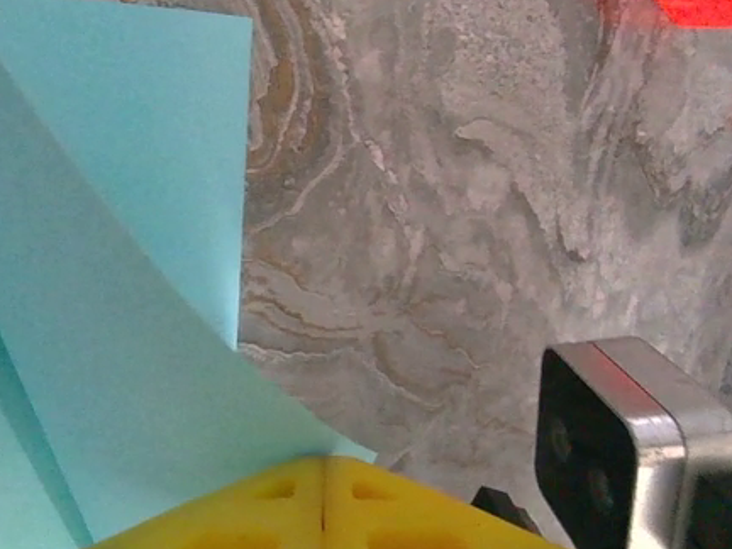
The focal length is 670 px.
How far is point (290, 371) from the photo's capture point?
15.8 centimetres

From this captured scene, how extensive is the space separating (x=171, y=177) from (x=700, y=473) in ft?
0.36

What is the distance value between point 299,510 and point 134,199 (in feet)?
0.21

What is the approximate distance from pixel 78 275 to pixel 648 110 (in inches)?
11.06

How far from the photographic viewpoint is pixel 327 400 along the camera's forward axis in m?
0.17

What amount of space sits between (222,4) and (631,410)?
10.9 centimetres

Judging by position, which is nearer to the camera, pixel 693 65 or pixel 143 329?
pixel 143 329

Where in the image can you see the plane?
(16,346)

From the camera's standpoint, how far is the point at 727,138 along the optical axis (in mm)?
406

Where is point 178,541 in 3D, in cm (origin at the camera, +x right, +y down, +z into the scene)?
(-2.0, 2.8, 6.9)

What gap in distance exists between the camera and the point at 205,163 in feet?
0.41

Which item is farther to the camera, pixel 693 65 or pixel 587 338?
pixel 693 65

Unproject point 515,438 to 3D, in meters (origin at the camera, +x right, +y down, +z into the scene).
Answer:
(0.059, 0.065, 0.273)

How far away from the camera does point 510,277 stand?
23.4cm

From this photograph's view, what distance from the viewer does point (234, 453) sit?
0.280 feet

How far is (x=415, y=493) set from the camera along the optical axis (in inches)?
3.14

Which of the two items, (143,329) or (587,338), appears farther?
(587,338)

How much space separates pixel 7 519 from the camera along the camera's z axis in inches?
4.33
